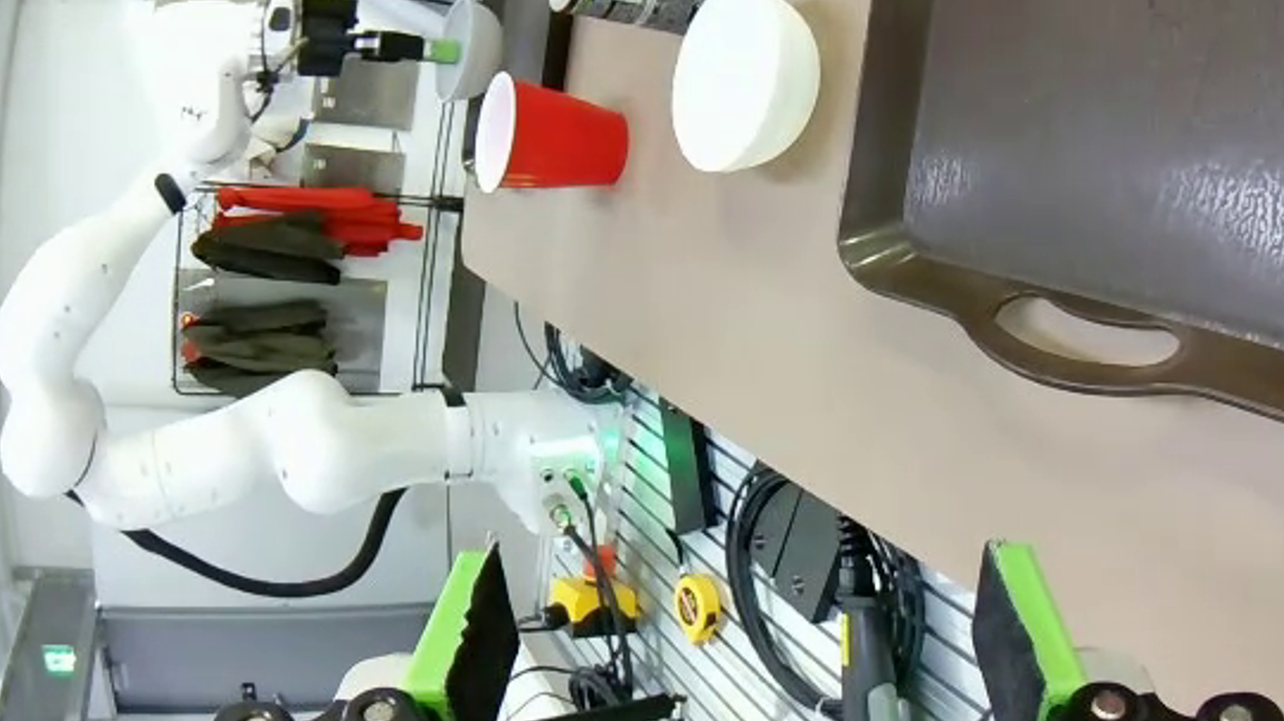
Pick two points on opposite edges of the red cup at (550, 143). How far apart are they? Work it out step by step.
Physical span ≈ 7.7 cm
Opposite edges: (550, 91), (550, 186)
Apparent span = 186 - 91 = 95 px
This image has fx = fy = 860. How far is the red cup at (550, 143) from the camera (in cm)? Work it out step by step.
Depth = focal length * physical span / apparent span = 860 * 7.7 / 95 = 69.7 cm
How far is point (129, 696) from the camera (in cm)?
382.5
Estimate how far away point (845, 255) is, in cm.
41.7
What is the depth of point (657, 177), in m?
0.66
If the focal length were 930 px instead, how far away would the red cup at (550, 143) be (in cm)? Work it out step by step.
Depth = focal length * physical span / apparent span = 930 * 7.7 / 95 = 75.4 cm
